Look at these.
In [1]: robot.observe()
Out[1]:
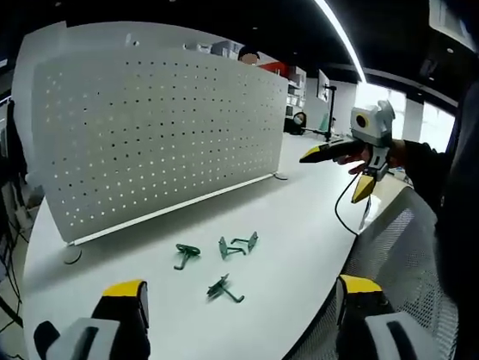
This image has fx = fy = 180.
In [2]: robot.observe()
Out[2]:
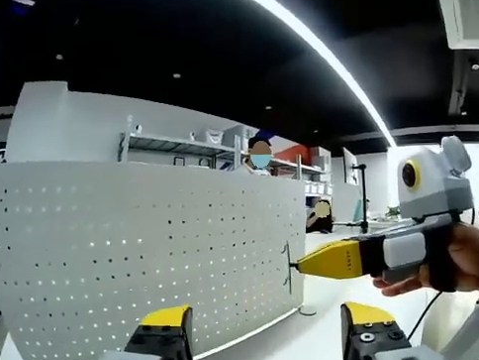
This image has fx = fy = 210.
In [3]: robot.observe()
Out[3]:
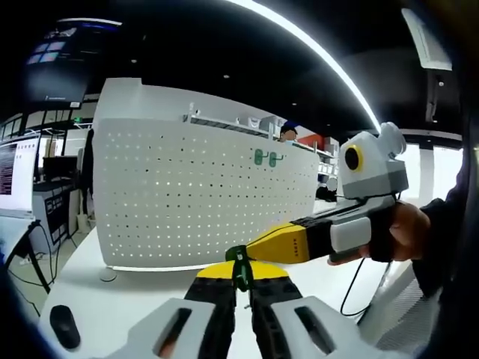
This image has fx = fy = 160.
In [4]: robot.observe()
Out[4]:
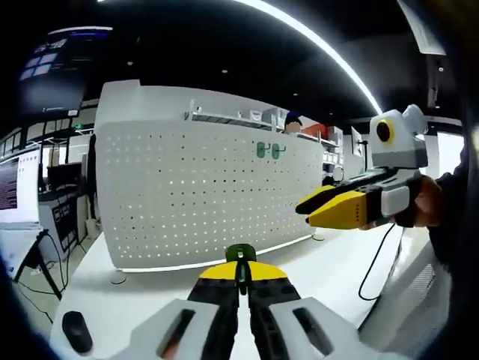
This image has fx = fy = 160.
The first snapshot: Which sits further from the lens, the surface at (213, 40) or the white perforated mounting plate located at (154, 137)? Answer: the surface at (213, 40)
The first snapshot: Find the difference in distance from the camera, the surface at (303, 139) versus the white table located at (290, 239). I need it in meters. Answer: 1.457 m
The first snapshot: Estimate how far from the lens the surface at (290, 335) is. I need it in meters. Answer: 0.161 m
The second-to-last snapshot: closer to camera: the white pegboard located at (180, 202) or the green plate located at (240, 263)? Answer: the green plate
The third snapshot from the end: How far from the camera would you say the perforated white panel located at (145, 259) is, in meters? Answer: 0.285 m
